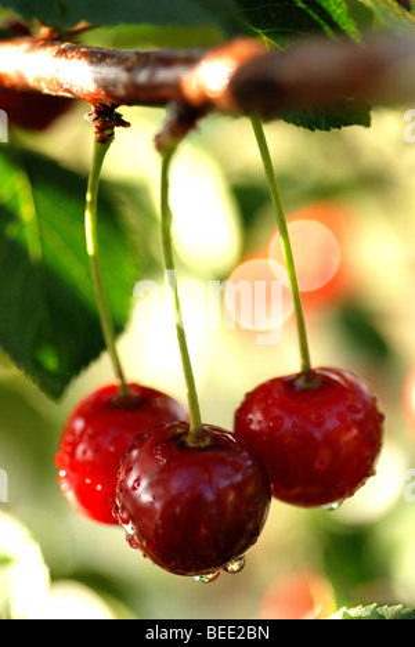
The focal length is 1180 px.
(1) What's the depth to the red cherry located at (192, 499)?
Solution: About 0.153 m.
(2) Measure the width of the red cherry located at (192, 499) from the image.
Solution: About 0.020 m.
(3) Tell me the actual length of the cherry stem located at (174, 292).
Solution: About 0.040 m.
